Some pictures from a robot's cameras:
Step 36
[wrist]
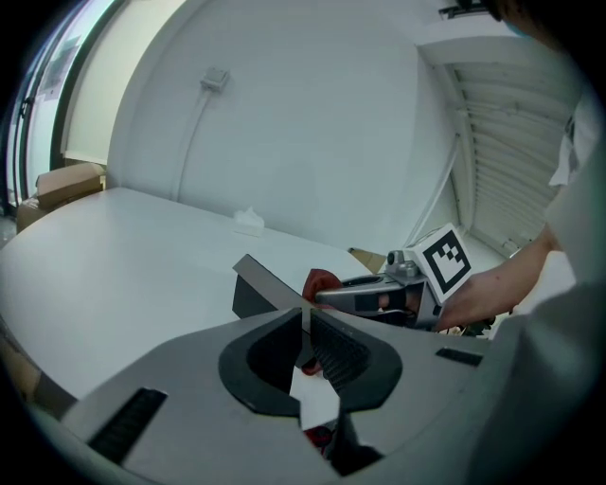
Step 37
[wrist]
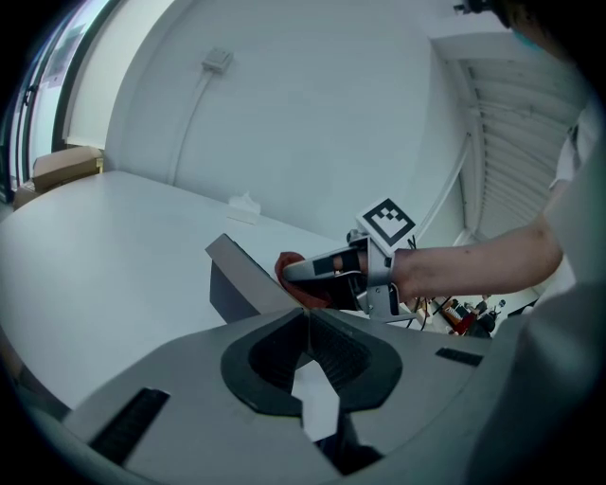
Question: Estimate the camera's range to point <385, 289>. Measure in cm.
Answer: 15.7 centimetres

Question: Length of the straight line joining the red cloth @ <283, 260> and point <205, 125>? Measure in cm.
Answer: 56.7 centimetres

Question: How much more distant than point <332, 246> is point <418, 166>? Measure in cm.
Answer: 18.9 centimetres

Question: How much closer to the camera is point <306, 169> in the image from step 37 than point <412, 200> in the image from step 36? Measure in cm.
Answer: 50.5 centimetres

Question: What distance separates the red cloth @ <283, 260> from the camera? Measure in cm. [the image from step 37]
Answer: 21.1 centimetres

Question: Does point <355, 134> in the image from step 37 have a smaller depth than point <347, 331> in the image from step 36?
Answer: nope

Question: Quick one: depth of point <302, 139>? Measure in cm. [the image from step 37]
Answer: 51.1 centimetres

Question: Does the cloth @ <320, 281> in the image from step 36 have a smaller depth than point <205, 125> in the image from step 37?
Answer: yep

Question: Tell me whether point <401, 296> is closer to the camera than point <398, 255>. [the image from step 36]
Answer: yep

